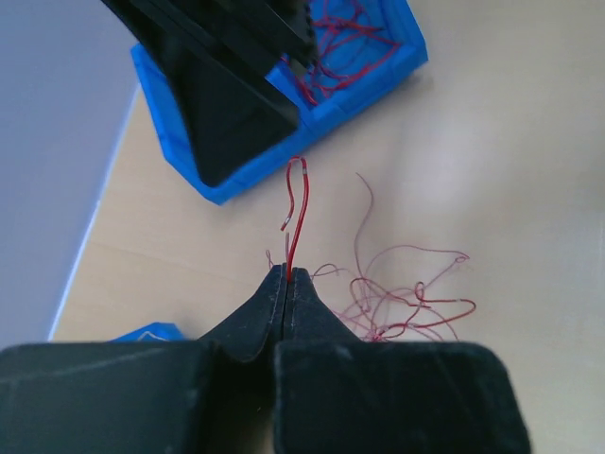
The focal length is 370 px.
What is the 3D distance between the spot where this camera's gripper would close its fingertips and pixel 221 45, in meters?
0.099

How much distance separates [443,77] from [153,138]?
44.7cm

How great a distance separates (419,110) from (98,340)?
54.3cm

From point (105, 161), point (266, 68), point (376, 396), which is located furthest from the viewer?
point (105, 161)

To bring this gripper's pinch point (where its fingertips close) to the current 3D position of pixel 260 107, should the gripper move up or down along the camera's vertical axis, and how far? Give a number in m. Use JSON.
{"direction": "up", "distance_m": 0.075}

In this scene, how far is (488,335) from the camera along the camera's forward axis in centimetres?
34.5

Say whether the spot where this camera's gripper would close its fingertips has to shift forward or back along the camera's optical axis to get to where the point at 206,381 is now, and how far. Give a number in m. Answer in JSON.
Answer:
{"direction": "back", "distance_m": 0.112}

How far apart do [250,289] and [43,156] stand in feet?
1.237

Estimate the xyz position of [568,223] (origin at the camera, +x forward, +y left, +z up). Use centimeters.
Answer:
(34.1, -24.5, 0.8)

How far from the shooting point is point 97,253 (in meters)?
0.589

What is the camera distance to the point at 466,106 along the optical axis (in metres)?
0.407

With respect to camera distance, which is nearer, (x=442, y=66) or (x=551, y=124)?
(x=551, y=124)

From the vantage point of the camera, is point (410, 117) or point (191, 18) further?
point (410, 117)

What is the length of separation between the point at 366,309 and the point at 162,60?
313mm

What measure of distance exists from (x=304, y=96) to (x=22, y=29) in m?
0.400

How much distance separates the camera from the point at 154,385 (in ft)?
0.104

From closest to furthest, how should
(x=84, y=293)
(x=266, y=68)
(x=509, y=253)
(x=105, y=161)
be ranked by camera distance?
(x=266, y=68) → (x=509, y=253) → (x=84, y=293) → (x=105, y=161)

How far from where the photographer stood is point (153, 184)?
0.577 meters

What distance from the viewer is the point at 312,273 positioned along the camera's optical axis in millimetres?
431

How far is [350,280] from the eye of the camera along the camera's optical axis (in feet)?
1.349

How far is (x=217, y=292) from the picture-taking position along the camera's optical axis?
47.7 centimetres

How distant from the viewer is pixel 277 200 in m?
0.476

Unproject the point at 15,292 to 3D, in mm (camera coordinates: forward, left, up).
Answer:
(536, 424, -88)

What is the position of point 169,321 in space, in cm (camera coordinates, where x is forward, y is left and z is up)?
(49.7, 18.3, -12.0)

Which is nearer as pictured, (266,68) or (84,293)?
(266,68)

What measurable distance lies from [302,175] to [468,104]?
8.16 inches

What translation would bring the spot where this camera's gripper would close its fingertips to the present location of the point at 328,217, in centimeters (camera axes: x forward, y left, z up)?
(29.1, -3.3, 3.4)
